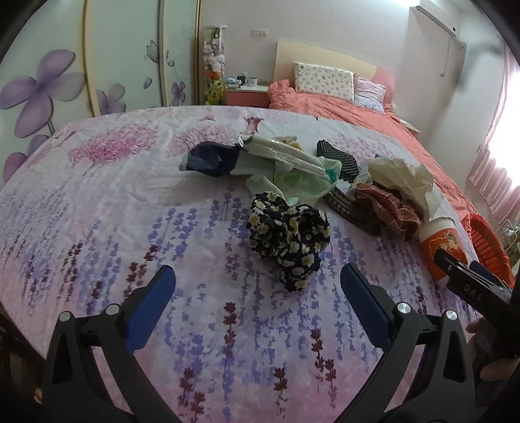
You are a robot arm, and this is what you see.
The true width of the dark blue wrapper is 56 millimeters.
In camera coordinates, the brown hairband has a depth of 215 millimeters.
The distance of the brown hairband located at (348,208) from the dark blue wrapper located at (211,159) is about 164 millimeters.
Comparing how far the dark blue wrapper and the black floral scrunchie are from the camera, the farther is the dark blue wrapper.
